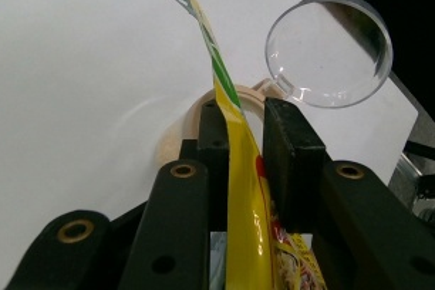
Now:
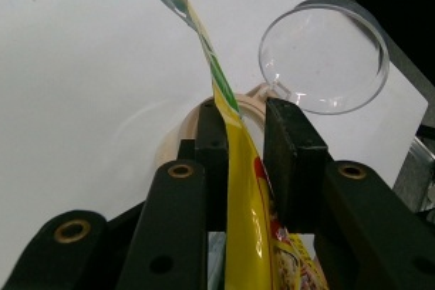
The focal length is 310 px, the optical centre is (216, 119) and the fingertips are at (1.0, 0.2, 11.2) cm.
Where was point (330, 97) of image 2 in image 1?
[334, 92]
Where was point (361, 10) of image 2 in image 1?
[367, 5]
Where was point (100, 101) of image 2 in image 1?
[101, 94]
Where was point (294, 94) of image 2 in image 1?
[298, 89]
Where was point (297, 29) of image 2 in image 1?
[302, 24]
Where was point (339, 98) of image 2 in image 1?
[342, 93]
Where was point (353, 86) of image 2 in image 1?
[355, 81]
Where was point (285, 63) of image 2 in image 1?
[289, 57]
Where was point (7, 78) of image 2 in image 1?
[9, 66]
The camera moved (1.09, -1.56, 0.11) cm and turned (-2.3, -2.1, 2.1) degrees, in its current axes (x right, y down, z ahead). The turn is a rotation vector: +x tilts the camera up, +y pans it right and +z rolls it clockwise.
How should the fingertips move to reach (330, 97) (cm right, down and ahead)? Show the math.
Same point in image 1: (334, 92)
Lens distortion: small
Corrected for the turn = (334, 92) rotated by (2.3, 2.1, -2.1) degrees = (346, 74)
Disparity in y = 74 - 97 = -23 px
Pixels from centre = 74 - 119 = -45 px
Depth = (focal length × move down - pixels from centre × move ahead) / disparity = (310 × (-1.56) - (-45) × 0.11) / (-23) = (-483.6 - (-4.95)) / (-23) = -478.65 / (-23) = 20.8 cm
Right of the camera = (x - centre x) × depth / focal length = (330 - 216) × 20.8 / 310 = 7.6 cm
Down from the camera = (y - centre y) × depth / focal length = (97 - 119) × 20.8 / 310 = -1.5 cm
From the fingertips = (right, down, depth) - fingertips = (7.6, -1.5, 20.8) - (1.0, 0.2, 11.2) = (6.6, -1.7, 9.6) cm
Between the fingers? no
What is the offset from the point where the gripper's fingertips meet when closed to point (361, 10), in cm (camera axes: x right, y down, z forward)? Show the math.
Same point in image 1: (367, 5)
Lens distortion: small
Corrected for the turn = (367, 5) rotated by (2.3, 2.1, -2.1) degrees = (379, -18)
Disparity in y = -18 - 10 = -28 px
Pixels from centre = -18 - 119 = -137 px
Depth = (focal length × move down - pixels from centre × move ahead) / disparity = (310 × (-1.56) - (-137) × 0.11) / (-28) = (-483.6 - (-15.07)) / (-28) = -468.53 / (-28) = 16.7 cm
Right of the camera ≈ 8.0 cm
Down from the camera ≈ -6.0 cm
From the fingertips = (right, down, depth) - fingertips = (8.0, -6.0, 16.7) - (1.0, 0.2, 11.2) = (7.0, -6.2, 5.5) cm
Between the fingers? no
